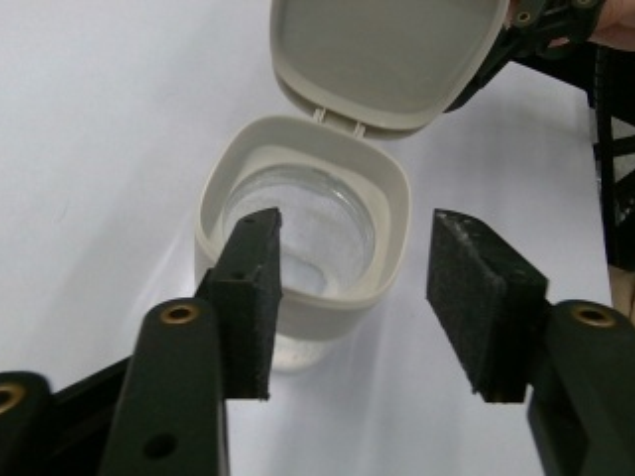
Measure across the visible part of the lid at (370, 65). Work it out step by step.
Physical span ≈ 7.5 cm
Endpoints: (274, 65), (479, 65)
Span in pixels = 479 − 274 = 205 px
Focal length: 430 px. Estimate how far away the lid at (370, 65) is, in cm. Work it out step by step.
Distance = focal length × physical span ÷ span in pixels = 430 × 7.5 ÷ 205 = 15.7 cm
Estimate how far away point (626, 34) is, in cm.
23.7
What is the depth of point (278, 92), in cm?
31.8
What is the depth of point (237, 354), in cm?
8.0
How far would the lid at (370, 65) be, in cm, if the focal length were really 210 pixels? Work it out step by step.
Distance = focal length × physical span ÷ span in pixels = 210 × 7.5 ÷ 205 = 7.7 cm
